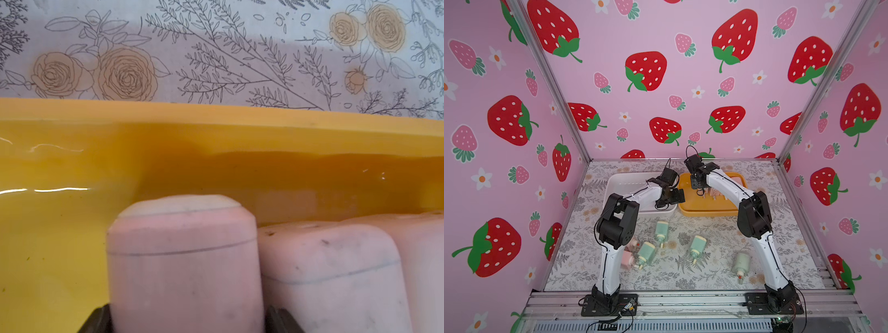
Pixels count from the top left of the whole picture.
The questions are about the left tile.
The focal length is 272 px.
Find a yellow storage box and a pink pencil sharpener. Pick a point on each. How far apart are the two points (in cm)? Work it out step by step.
Yellow storage box: at (96, 113), depth ~ 9.7 cm
Pink pencil sharpener: at (184, 255), depth ~ 8.0 cm
Difference in the image plane ~ 5.3 cm
Depth difference = 9.7 - 8.0 = 1.7 cm
Distance = sqrt(difference in the image plane**2 + depth difference**2) = sqrt(5.3**2 + 1.7**2) = 5.6 cm
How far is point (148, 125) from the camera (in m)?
0.103
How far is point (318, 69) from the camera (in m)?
0.204
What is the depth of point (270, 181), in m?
0.180
